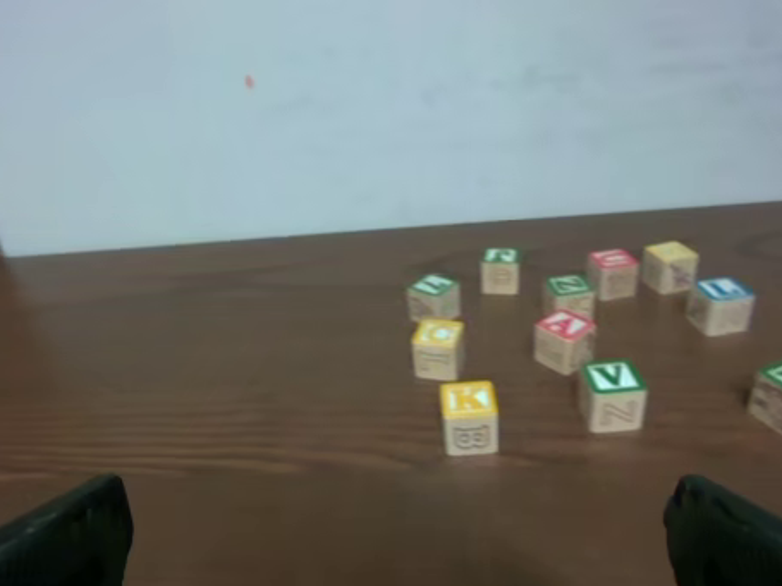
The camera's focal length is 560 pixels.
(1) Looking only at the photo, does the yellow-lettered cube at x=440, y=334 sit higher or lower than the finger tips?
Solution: higher
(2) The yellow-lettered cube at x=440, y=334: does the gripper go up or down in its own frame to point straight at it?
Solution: down
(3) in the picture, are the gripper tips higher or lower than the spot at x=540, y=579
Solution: higher
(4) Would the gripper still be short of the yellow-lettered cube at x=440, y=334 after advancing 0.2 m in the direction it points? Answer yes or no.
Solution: yes
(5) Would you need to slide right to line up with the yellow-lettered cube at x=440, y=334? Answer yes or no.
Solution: yes
